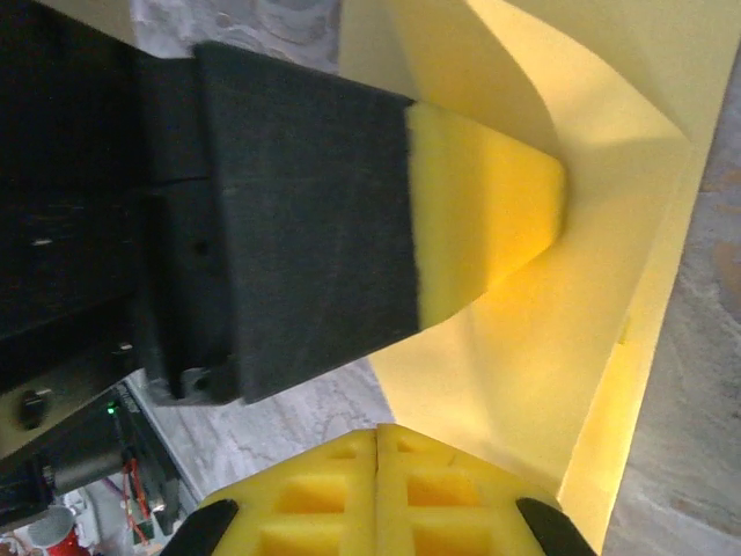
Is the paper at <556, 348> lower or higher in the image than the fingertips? higher
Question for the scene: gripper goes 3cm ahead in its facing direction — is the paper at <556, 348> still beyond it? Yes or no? no
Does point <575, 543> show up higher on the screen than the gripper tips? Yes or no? no
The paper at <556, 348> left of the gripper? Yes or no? no
